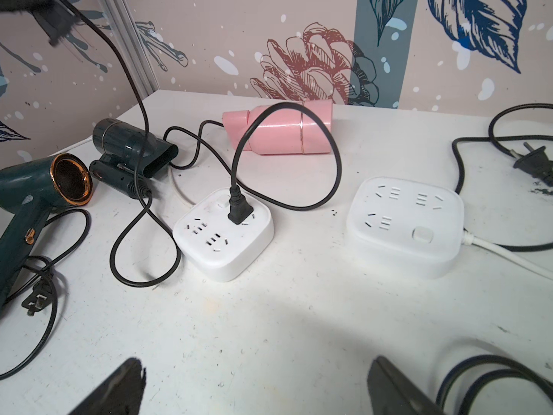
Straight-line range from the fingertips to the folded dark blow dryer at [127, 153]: 38 centimetres.
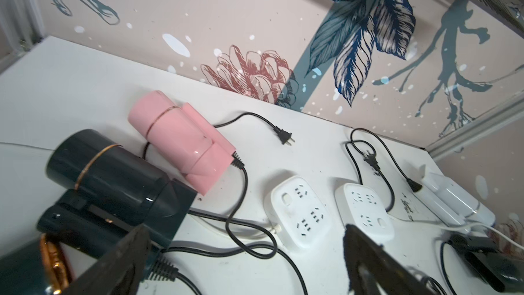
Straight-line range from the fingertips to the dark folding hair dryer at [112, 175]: 19 centimetres.
